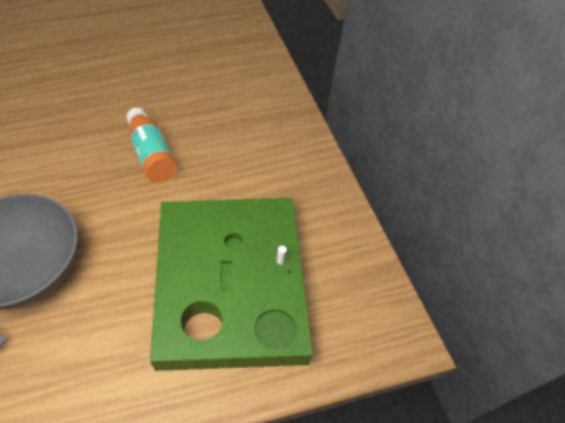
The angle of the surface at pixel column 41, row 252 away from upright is 88°.
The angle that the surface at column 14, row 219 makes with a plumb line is 35°.
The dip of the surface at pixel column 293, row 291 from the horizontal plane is 0°.
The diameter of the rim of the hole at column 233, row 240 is 23 mm.
